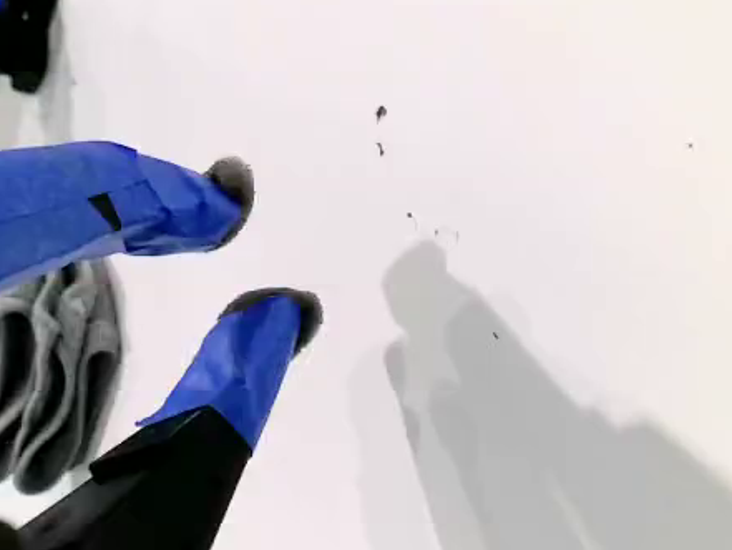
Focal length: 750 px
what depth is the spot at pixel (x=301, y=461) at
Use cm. 18.9 centimeters or so.
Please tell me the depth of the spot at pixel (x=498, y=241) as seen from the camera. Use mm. The camera is 138 millimeters from the spot at pixel (x=498, y=241).
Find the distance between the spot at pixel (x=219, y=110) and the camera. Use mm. It's 259 millimeters away.
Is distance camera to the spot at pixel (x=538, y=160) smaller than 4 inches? No.
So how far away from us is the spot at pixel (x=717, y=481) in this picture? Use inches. The spot at pixel (x=717, y=481) sits about 4.0 inches away.
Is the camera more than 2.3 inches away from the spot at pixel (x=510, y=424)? Yes.
